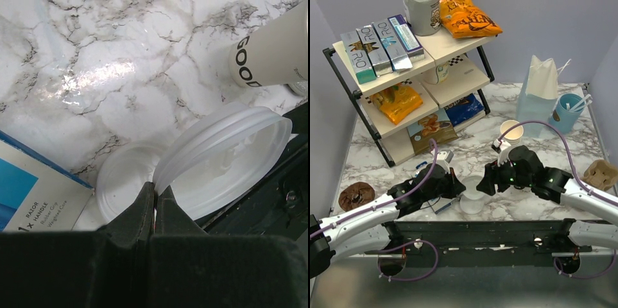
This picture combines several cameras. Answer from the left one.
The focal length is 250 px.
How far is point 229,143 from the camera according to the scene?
120 mm

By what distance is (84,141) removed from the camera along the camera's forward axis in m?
0.23

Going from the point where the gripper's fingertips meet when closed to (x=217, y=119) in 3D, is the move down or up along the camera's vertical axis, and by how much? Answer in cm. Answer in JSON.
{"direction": "up", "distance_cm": 3.8}

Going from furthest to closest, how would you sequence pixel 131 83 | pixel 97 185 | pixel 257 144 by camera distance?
pixel 131 83
pixel 97 185
pixel 257 144

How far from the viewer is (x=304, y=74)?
0.25 m

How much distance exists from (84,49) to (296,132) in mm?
188

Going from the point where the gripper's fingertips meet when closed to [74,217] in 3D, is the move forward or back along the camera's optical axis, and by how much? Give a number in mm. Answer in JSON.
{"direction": "forward", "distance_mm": 46}

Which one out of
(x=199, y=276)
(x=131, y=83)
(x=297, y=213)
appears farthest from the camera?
(x=297, y=213)

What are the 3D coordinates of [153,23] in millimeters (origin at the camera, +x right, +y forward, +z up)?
(0, 266, 138)

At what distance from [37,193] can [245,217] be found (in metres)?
0.28

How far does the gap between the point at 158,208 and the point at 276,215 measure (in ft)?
1.14

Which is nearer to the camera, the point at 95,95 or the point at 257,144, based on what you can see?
the point at 257,144

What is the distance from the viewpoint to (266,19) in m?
0.36

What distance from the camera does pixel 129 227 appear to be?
0.08 meters

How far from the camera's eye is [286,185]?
0.38m

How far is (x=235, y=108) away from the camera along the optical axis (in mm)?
128

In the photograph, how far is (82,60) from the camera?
0.23m

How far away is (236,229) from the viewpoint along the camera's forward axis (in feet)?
1.11

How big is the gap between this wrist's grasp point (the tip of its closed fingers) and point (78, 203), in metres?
0.08

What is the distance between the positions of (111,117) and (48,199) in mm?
96

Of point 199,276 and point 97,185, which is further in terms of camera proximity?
point 97,185

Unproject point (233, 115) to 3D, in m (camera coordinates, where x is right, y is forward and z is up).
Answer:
(0.040, 0.123, 0.019)

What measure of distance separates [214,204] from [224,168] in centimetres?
2.7

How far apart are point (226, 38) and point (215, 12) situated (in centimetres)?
3.4

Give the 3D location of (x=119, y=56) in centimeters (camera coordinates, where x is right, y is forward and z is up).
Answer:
(-3.3, 24.7, 9.5)

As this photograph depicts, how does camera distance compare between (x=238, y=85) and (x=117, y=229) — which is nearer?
(x=117, y=229)

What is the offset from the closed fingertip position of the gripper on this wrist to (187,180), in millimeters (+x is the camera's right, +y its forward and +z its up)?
(19, 13, 3)
